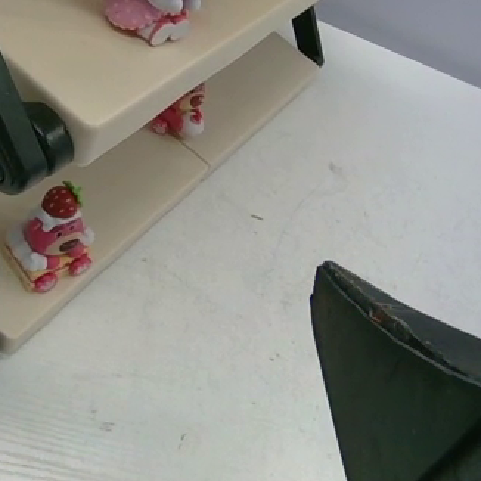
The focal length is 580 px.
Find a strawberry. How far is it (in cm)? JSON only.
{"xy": [64, 198], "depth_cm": 35.8}
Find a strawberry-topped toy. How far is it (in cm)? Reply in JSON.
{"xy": [47, 248], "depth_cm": 35.4}
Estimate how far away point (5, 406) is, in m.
0.356
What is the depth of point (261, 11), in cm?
26.5
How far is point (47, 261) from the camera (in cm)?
36.4
